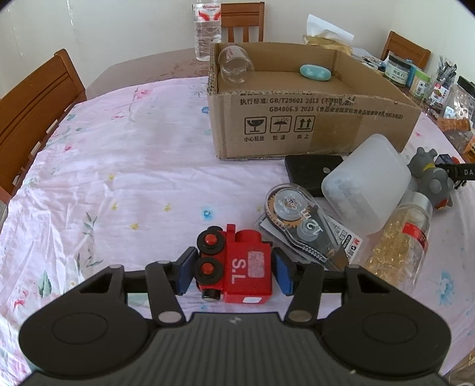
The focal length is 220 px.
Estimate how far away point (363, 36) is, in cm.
99.9
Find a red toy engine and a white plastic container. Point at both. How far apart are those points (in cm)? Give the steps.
Red toy engine: at (233, 264), depth ≈ 13.0 cm
White plastic container: at (368, 184), depth ≈ 14.8 cm
Offset across the image ≈ 11.6 cm
Depth offset = 14.8 - 13.0 = 1.8 cm
Total distance = sqrt(offset across the image^2 + depth offset^2) = sqrt(11.6^2 + 1.8^2) = 11.7 cm
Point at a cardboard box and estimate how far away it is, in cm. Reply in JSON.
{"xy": [279, 113], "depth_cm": 18.4}
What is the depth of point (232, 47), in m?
0.314
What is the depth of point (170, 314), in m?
0.061
